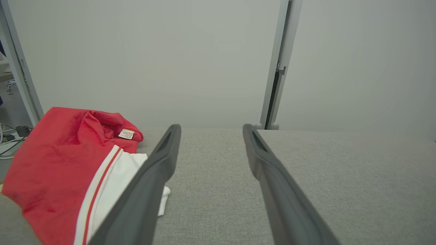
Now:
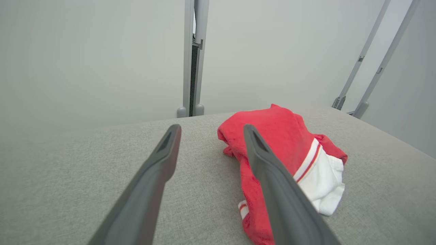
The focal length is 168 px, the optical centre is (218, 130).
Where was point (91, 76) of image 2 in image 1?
[197, 93]
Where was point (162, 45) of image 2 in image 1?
[252, 72]
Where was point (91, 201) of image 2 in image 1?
[219, 168]
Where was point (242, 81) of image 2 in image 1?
[319, 103]
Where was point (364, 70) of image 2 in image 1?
out of view
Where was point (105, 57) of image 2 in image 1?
[209, 80]
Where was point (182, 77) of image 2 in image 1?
[263, 97]
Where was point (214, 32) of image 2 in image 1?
[296, 60]
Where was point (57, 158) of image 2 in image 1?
[191, 142]
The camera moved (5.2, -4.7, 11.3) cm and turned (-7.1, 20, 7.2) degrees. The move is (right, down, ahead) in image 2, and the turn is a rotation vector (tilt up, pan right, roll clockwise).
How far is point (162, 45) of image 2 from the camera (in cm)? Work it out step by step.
Same point in image 1: (252, 72)
Lens distortion: small
With the camera's turn undone = (252, 72) rotated by (7.1, -20, -7.2) degrees = (184, 47)
Parallax in x = 184 - 162 = 22 px
Pixels from centre = 184 - 218 = -34 px
Depth = (focal length × move right - pixels from centre × move ahead) / parallax = (168 × 5.2 - (-34) × 11.3) / 22 = (873.6 - (-384.2)) / 22 = 1257.8 / 22 = 57.2 cm
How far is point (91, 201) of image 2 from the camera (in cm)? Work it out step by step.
Same point in image 1: (219, 168)
Lens distortion: too large to triangulate
Depth ≈ 19.7 cm
